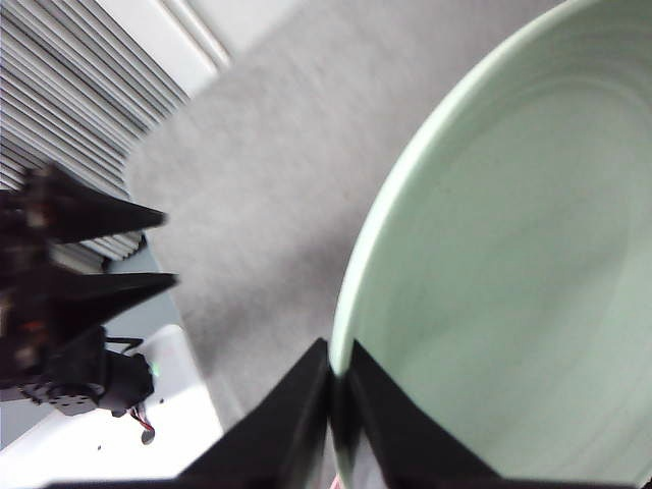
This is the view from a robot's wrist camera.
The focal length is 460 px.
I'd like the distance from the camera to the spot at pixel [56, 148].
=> ~56.1 inches
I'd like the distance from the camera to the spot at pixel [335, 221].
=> ~21.2 inches
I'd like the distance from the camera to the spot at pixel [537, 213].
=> ~5.9 inches
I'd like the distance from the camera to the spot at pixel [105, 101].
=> ~55.4 inches
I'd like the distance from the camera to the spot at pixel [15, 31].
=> ~45.2 inches
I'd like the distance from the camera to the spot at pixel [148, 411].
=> ~20.8 inches
